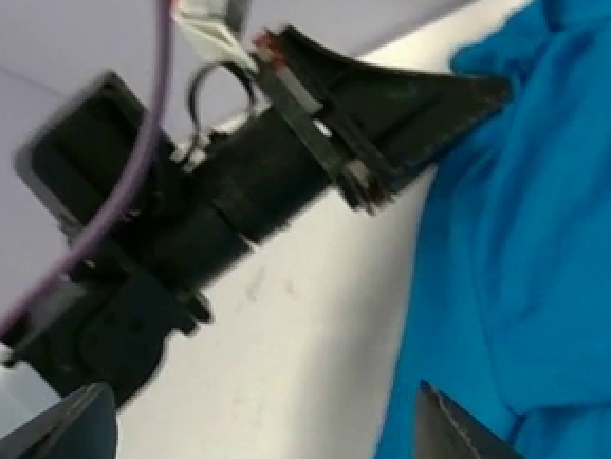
Between the surface at (106, 43) and the surface at (538, 400), which is further from where the shot was taken? Answer in JSON. Answer: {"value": "surface at (106, 43)"}
Need to know the nearer one: the surface at (571, 379) or the surface at (599, 87). Answer in JSON. Answer: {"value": "surface at (571, 379)"}
Work out how far the surface at (574, 432) is from the camera's viewpoint. Answer in cm. Answer in JSON. Answer: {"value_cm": 33.2}
Quick one: depth of the surface at (242, 68) in cm? Answer in JSON. Answer: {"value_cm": 44.7}
depth from camera for the surface at (45, 151)
Answer in cm. Answer in JSON. Answer: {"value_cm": 40.2}
